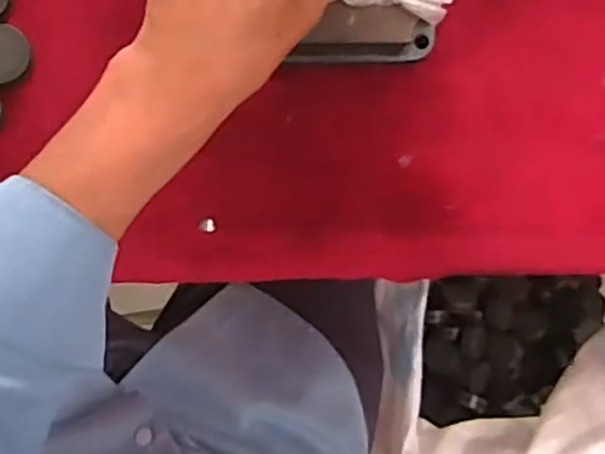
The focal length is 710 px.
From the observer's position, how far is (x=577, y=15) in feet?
1.415

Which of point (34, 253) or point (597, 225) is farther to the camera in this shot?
point (597, 225)

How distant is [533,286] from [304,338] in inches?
10.32

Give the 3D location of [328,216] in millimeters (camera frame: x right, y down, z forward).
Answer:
(14, -7, 412)

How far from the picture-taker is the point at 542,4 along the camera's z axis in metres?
0.428

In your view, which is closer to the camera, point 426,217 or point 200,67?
point 200,67

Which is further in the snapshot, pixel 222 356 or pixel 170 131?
pixel 222 356

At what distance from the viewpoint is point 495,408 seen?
72.1cm

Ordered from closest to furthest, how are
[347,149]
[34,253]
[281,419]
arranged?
[34,253]
[347,149]
[281,419]

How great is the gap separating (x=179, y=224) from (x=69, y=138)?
9.9 cm

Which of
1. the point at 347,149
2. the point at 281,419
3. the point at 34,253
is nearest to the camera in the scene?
the point at 34,253

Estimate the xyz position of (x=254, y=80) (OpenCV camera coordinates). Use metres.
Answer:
(-0.021, -0.065, 0.313)

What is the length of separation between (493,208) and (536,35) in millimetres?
105

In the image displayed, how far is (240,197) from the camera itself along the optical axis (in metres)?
0.403

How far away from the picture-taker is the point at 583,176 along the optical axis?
420mm

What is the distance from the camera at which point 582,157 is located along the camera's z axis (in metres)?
0.421

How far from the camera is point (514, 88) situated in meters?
0.422

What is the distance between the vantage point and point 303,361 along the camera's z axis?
563 mm

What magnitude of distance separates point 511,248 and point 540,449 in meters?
0.272

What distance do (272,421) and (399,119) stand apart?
9.82 inches

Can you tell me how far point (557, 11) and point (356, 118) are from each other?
134 mm

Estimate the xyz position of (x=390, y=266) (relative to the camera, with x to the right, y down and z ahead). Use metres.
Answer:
(0.048, 0.022, 0.415)

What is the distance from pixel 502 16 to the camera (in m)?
0.424
